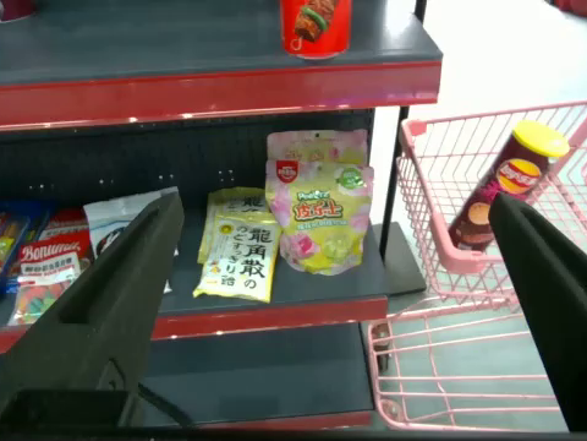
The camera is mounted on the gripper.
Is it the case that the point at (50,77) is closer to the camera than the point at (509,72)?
Yes
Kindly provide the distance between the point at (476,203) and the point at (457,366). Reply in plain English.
The point at (457,366) lies at a distance from the point at (476,203) of about 73.1 centimetres.
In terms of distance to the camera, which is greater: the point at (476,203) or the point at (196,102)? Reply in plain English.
From the camera's viewpoint, the farther of the point at (476,203) and the point at (196,102) is the point at (476,203).
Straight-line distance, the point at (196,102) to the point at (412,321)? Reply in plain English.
The actual distance between the point at (196,102) and the point at (412,321) is close to 101.1 centimetres.
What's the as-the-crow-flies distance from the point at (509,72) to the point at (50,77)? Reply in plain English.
The estimated distance from the point at (50,77) to the point at (509,72) is 254.5 centimetres.
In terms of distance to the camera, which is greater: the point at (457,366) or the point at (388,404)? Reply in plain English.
In this photo, of the point at (457,366) and the point at (388,404), the more distant one is the point at (457,366).
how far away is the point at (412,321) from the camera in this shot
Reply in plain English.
The point at (412,321) appears at a camera distance of 119.1 centimetres.
